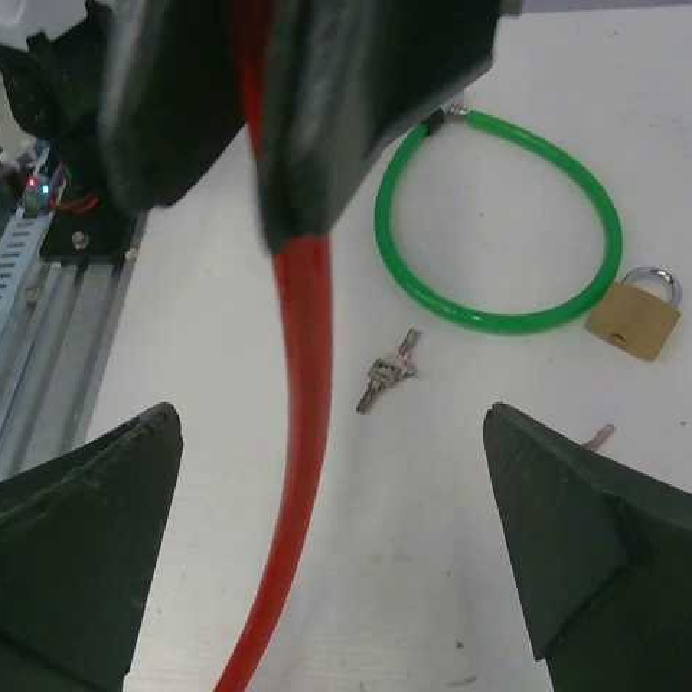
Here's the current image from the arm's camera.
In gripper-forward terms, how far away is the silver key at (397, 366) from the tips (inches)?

5.7 in.

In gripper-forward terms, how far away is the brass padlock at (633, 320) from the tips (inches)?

6.5 in.

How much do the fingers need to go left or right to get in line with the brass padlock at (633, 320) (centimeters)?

Right: 19.3 cm.

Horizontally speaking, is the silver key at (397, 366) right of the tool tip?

Yes.

